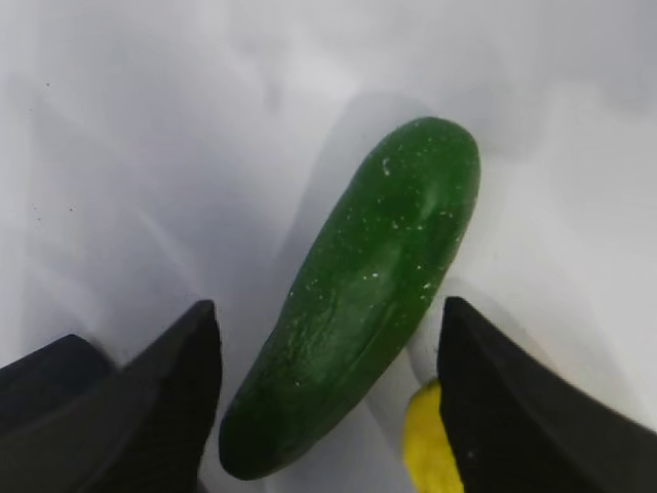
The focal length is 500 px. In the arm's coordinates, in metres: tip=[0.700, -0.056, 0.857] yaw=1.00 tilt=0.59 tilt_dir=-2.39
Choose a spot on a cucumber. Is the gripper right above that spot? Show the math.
Cucumber: pixel (358, 298)
Going straight down, the gripper lands at: (377, 292)
Offset right in the image ≈ -0.006 m
Offset up in the image ≈ -0.002 m
Image right, in the arm's axes = (cos(yaw), sin(yaw)) = (cos(1.00), sin(1.00)) = (0.540, 0.841)
Image up, in the arm's axes = (-sin(yaw), cos(yaw)) = (-0.841, 0.540)
Move = offset right * image right + offset up * image up = -0.006 * (0.540, 0.841) + (-0.002) * (-0.841, 0.540) = (-0.002, -0.006) m
Goal = tip + move = (0.700, -0.056) + (-0.002, -0.006) = (0.698, -0.062) m
Length of the move = sqrt((-0.002)^2 + (-0.006)^2) = 0.006 m
Lined up (within 0.02 m)? 0.006 < 0.02, so yes
